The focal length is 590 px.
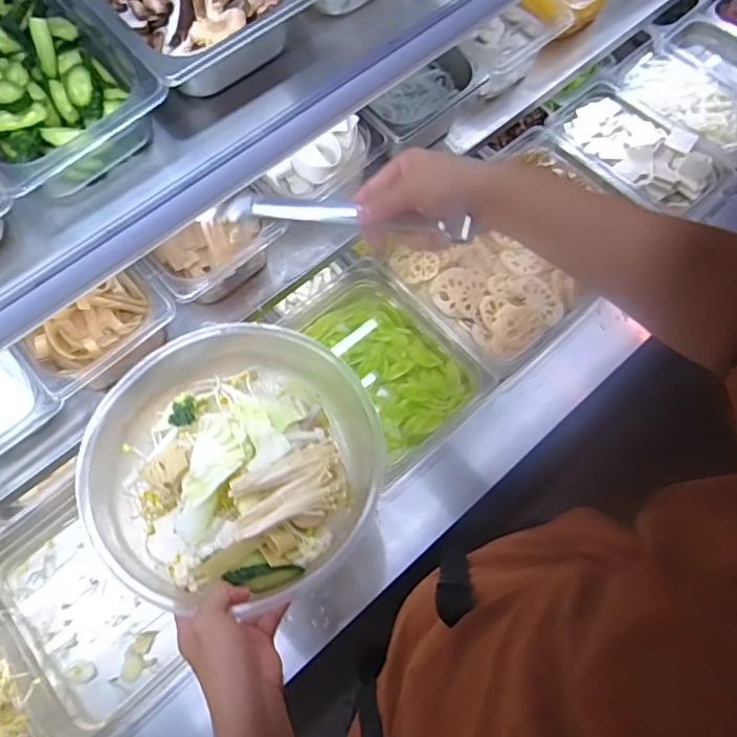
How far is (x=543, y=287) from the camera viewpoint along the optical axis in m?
0.982

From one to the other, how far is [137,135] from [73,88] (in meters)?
0.068

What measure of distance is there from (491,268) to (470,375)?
199mm

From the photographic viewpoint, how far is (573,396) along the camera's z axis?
2.919 ft

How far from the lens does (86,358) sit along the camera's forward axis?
69.8 cm

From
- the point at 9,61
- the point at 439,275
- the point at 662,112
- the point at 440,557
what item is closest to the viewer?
the point at 9,61

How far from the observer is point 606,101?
3.937ft

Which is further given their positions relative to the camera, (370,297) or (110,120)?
(370,297)

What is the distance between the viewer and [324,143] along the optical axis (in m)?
0.781

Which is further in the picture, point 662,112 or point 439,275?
point 662,112

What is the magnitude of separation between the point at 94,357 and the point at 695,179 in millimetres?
1084

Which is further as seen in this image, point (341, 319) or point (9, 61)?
point (341, 319)

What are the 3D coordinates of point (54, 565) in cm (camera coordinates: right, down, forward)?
(-48.6, 30.6, 91.0)

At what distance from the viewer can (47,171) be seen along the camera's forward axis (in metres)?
0.502

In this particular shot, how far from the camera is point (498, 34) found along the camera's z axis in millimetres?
938

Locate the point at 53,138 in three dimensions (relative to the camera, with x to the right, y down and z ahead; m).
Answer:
(-0.280, -0.205, 0.523)

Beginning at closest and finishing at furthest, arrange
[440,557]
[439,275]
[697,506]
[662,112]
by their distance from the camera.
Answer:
[697,506], [440,557], [439,275], [662,112]

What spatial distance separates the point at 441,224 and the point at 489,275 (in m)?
0.514

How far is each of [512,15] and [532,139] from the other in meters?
0.258

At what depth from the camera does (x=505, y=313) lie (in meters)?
0.958

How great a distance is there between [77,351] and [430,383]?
0.539m

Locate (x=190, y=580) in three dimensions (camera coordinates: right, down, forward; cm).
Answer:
(-17.4, 20.7, 57.3)

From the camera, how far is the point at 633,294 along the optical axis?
0.506 meters
